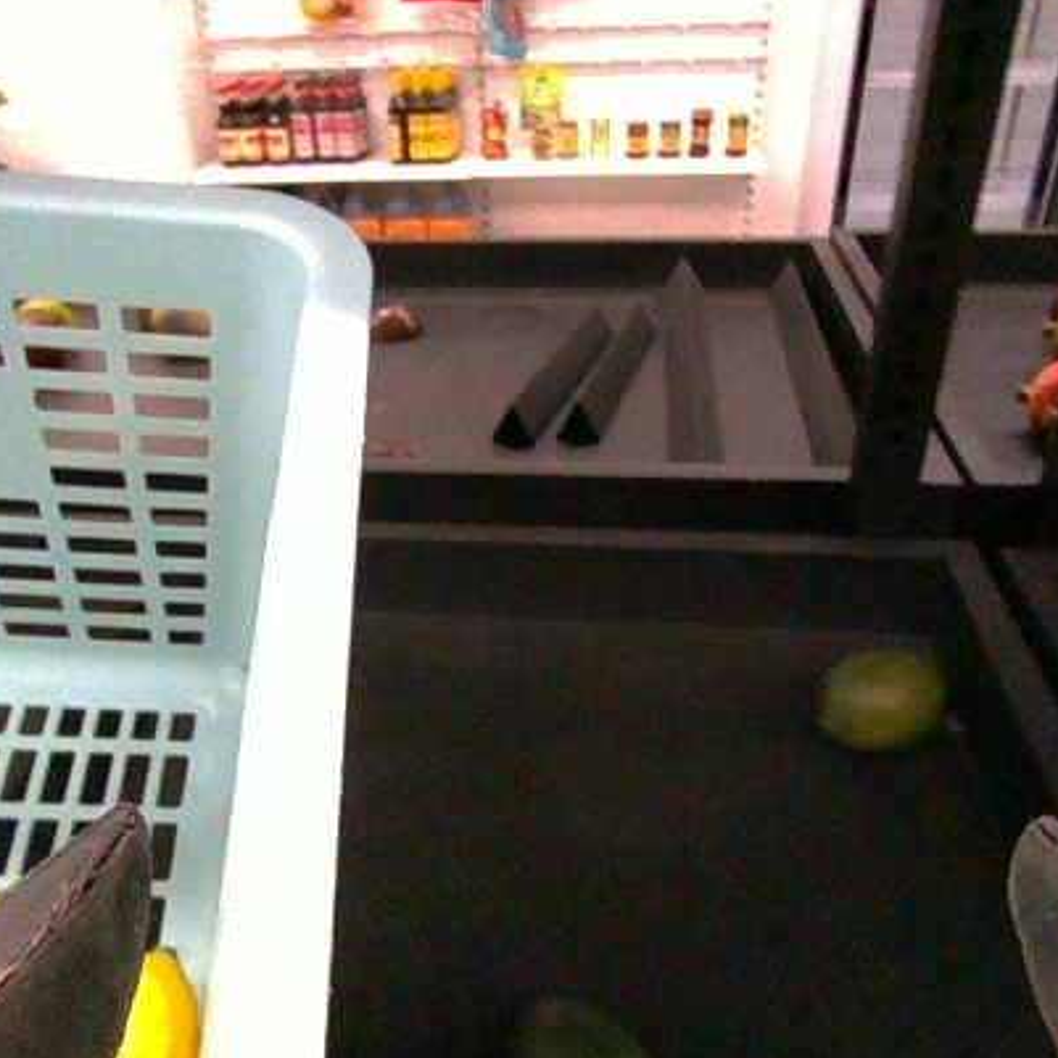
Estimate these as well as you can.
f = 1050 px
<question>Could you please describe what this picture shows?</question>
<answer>A light blue plastic basket is held over dark, mostly empty display bins with a few pieces of produce, with bottles and jars on bright shelves behind them.</answer>
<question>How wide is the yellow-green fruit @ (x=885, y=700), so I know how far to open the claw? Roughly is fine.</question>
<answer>8 cm.</answer>
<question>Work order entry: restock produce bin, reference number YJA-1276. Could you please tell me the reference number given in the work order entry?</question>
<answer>The reference number is YJA-1276.</answer>
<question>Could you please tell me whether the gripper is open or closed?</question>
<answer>The gripper is open.</answer>
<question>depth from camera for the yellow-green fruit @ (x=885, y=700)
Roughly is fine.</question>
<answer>69 cm.</answer>
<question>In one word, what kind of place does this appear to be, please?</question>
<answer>Store</answer>
